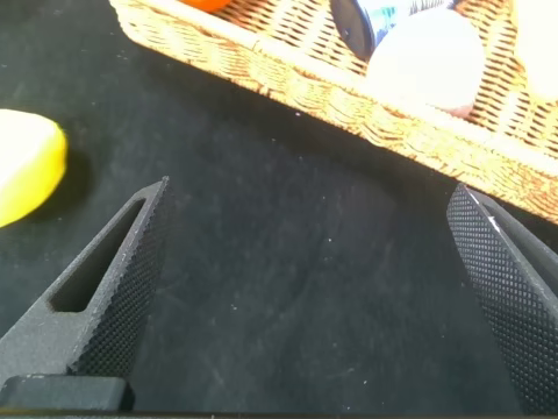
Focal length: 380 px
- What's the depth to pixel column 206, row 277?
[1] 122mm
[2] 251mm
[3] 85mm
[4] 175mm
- 2
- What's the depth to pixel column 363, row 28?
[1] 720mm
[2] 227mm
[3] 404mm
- 2
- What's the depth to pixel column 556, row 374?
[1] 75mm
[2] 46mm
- 1
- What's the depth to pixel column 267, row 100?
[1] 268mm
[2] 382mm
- 1
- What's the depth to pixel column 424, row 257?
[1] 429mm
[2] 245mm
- 2
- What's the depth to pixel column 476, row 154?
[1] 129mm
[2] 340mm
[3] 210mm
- 3
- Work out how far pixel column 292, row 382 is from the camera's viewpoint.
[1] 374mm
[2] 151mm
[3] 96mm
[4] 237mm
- 4
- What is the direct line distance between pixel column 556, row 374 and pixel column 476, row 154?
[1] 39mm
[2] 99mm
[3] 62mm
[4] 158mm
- 4
